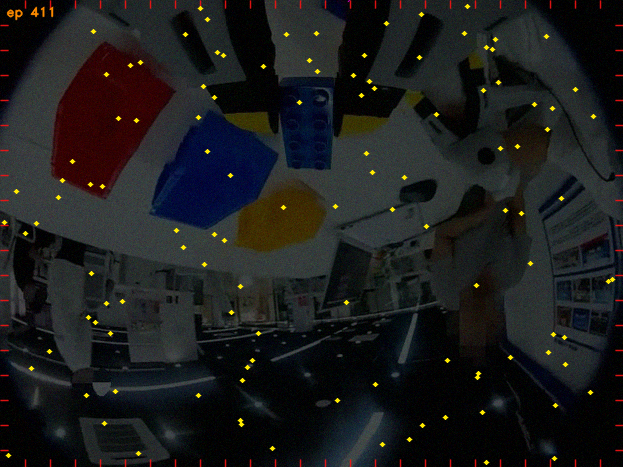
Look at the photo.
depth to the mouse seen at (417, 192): 406 mm
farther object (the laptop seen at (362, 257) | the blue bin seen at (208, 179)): the laptop
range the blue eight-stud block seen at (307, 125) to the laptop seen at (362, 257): 738 mm
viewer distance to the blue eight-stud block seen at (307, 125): 103 mm
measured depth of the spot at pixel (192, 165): 273 mm
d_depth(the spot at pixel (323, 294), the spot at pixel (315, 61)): 432 mm
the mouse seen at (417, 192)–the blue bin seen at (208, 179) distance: 424 mm
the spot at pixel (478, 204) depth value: 551 mm
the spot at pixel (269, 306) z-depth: 4825 mm
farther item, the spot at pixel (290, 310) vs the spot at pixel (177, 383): the spot at pixel (290, 310)
